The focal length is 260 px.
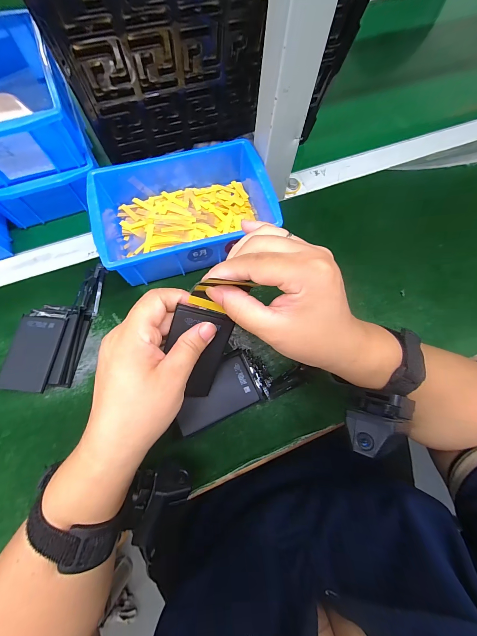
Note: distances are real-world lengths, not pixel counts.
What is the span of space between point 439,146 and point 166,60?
0.432 m

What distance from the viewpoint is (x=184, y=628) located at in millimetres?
186

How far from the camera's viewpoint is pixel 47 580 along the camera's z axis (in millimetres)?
160

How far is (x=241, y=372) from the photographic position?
0.243m

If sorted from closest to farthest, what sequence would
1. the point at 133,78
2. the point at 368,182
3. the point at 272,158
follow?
the point at 133,78 < the point at 272,158 < the point at 368,182

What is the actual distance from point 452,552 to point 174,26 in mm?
455

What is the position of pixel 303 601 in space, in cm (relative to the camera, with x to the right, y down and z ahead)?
(4.3, 18.8, 17.0)

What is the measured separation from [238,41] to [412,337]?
318 millimetres

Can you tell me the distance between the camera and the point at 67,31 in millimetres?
201

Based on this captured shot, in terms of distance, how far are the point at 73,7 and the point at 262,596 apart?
0.452 m

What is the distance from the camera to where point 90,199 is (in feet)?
0.928

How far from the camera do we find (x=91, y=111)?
263 mm

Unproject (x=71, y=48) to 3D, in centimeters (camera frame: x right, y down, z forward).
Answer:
(-13.7, -22.2, 21.1)

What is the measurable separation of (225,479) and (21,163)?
15.52 inches

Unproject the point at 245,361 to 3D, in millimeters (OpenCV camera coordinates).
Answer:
(7, 42, 249)

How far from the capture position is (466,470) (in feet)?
0.728

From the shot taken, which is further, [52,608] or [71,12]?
[71,12]

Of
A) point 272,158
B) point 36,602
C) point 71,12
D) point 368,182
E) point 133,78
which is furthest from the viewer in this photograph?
point 368,182

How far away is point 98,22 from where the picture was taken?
20.1 cm

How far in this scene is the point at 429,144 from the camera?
0.419 metres

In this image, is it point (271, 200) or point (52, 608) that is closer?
point (52, 608)

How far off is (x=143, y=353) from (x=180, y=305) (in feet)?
0.153

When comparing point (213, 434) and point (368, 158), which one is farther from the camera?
point (368, 158)
